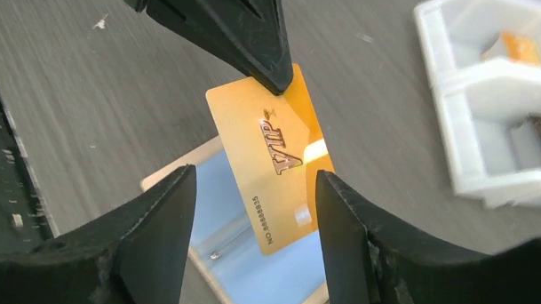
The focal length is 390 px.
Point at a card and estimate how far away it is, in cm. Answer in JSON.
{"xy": [266, 124], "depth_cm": 18.8}
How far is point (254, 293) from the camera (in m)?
0.279
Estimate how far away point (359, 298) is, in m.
0.083
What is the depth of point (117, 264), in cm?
7.0
